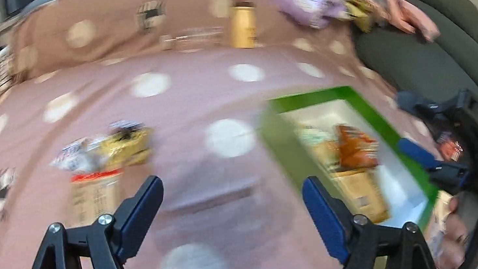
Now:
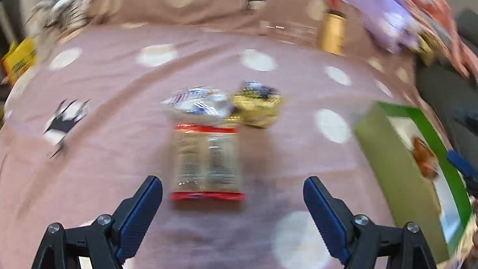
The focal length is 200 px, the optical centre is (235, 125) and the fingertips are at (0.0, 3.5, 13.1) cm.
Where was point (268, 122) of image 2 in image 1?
[144, 157]
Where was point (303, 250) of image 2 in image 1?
out of view
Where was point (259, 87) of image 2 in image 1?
[121, 128]
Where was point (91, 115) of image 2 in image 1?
[17, 181]
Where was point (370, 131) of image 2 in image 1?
[272, 132]
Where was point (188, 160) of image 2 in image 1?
[79, 210]
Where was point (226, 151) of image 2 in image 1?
[108, 196]
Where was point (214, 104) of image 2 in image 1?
[86, 156]
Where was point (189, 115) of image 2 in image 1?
[70, 171]
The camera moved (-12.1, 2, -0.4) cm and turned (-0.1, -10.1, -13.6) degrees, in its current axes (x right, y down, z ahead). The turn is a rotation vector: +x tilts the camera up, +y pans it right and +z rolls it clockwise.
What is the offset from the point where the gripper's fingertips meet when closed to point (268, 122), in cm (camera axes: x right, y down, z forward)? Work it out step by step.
In image 1: (144, 157)
Lens distortion: too large to triangulate
Depth by eye ≈ 25.0 cm
Right of the camera = (x - centre x) × depth / focal length = (268 - 235) × 25.0 / 200 = 4.1 cm
Down from the camera = (y - centre y) × depth / focal length = (122 - 125) × 25.0 / 200 = -0.4 cm
From the fingertips = (right, down, depth) - fingertips = (4.1, -0.4, 25.0) - (0.0, 3.5, 13.1) = (4.1, -3.9, 11.9) cm
Would closing now pinch that exact spot? no
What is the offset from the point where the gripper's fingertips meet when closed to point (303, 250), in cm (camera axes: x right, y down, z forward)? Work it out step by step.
In image 1: out of view, so can't triangulate
Depth by eye ≈ 16.5 cm
Right of the camera ≈ 6.9 cm
Down from the camera ≈ 12.7 cm
From the fingertips = (right, down, depth) - fingertips = (6.9, 12.7, 16.5) - (0.0, 3.5, 13.1) = (6.9, 9.2, 3.4) cm
Would closing now pinch that exact spot? no
